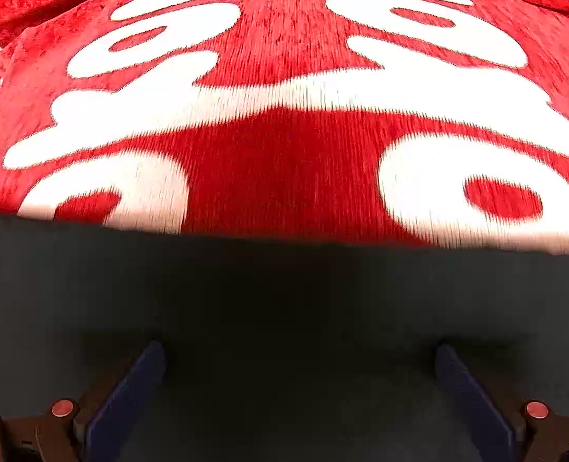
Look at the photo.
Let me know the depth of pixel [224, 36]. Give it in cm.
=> 16.5
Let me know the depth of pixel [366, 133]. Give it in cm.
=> 13.0
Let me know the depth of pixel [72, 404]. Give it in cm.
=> 6.5
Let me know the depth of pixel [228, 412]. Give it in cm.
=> 9.7
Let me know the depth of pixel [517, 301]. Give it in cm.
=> 9.7
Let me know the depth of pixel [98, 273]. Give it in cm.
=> 11.3
